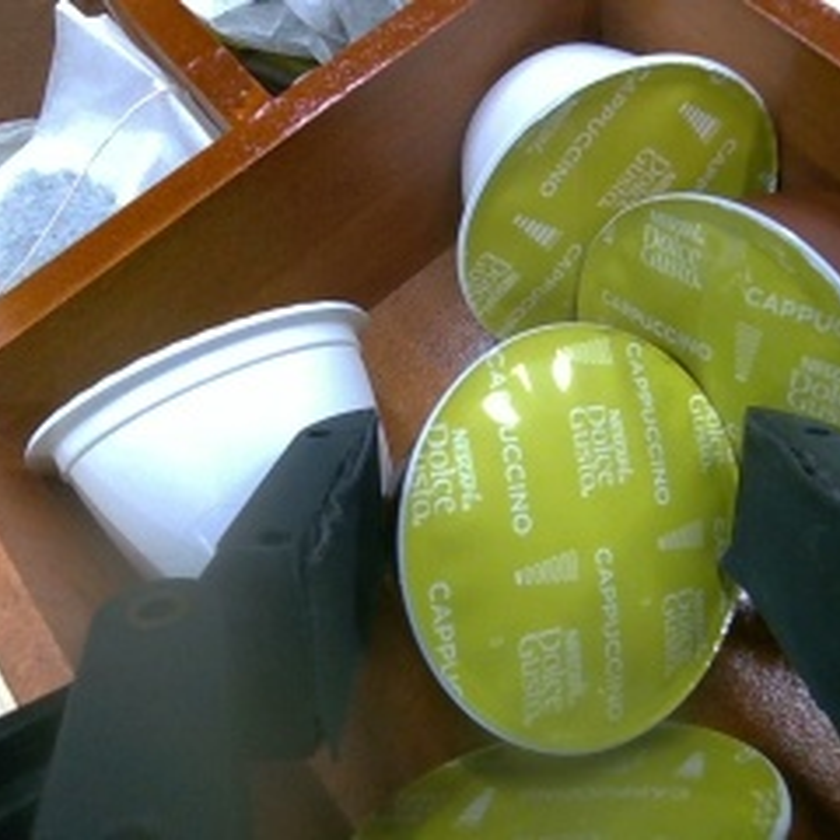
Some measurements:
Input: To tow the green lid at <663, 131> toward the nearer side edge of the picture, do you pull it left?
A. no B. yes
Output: A.
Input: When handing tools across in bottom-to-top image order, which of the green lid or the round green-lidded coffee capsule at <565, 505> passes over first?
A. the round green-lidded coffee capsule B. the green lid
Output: A.
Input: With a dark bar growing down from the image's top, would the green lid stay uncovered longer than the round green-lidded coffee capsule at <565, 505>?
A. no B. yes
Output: A.
